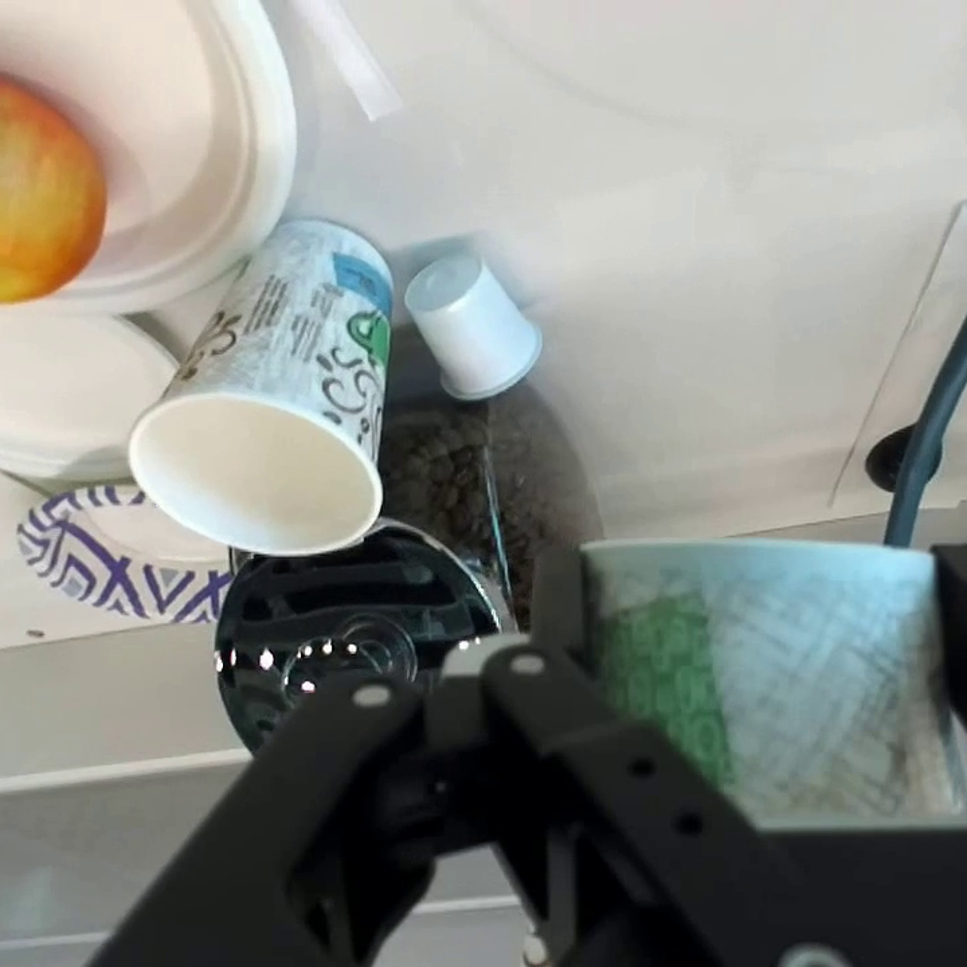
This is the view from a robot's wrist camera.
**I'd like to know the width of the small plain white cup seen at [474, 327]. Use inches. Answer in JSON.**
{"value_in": 1.6}

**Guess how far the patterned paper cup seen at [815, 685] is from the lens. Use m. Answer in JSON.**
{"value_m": 0.146}

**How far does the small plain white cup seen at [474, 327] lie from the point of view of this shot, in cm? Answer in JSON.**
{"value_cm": 40.9}

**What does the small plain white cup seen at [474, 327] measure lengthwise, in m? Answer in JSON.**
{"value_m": 0.062}

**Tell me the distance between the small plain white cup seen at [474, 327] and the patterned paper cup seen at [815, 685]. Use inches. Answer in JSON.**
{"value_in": 11.5}

